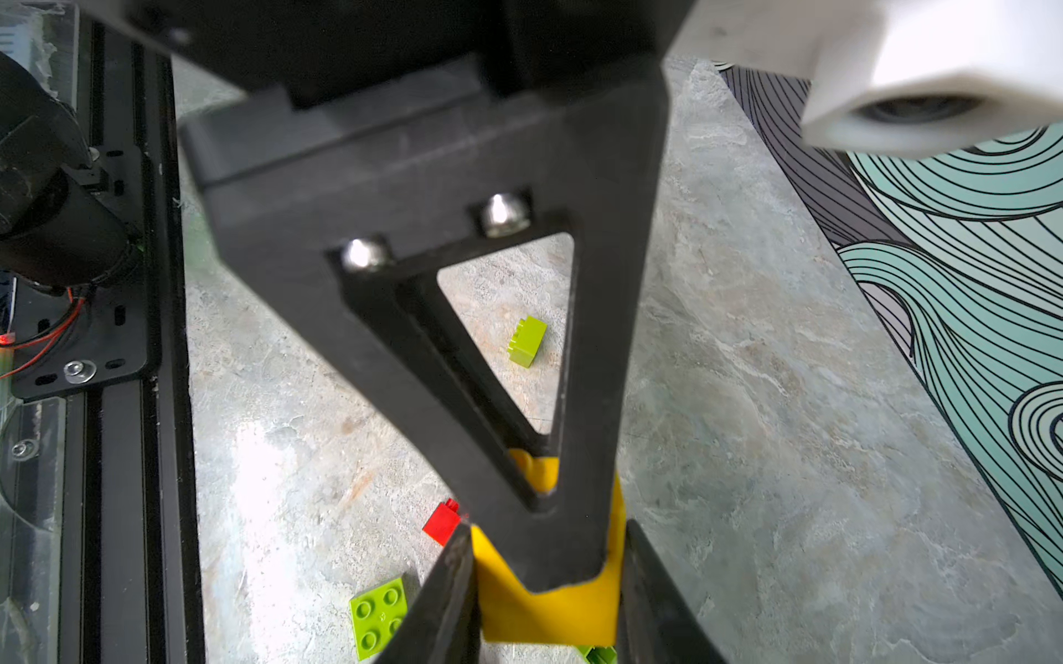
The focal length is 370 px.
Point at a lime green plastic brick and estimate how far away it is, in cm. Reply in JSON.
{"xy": [529, 333], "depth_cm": 32.8}
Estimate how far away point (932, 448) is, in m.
0.420
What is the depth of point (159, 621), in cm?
22.6
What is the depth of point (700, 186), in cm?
47.9
